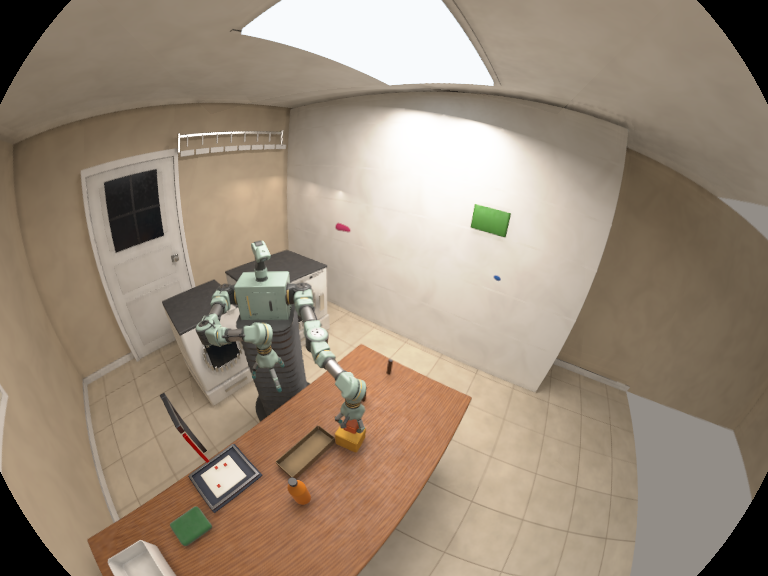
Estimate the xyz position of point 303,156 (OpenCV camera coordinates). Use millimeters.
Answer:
(-1044, -1706, 2917)

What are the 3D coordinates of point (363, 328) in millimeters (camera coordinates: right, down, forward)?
(-253, 499, 3130)

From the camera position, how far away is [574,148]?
1390mm

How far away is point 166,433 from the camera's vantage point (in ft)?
4.555

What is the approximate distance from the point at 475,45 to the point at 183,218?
308.8 centimetres

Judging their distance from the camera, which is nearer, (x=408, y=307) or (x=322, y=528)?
(x=322, y=528)

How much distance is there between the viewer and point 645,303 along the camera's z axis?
5.916ft

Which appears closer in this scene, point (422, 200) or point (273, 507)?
point (273, 507)

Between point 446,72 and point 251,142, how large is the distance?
246.3cm

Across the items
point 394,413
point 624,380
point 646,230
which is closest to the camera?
point 394,413

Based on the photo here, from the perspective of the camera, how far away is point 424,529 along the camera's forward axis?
115.0 cm

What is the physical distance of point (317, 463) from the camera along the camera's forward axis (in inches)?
35.81

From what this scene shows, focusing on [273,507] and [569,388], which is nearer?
[273,507]

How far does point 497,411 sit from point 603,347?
1.650 meters

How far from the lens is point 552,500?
3.965ft

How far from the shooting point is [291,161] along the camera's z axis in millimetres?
3065

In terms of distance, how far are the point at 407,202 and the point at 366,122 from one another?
989 mm

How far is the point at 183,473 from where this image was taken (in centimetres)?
115.5

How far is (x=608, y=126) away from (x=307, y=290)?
245.5 cm

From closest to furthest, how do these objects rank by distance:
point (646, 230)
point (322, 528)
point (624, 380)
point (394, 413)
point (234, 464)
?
point (322, 528), point (234, 464), point (394, 413), point (646, 230), point (624, 380)

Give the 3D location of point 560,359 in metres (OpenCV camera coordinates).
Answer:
(2.244, 0.909, 2.639)

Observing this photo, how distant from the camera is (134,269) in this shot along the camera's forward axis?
1.756 meters

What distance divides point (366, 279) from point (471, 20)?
270.9 cm
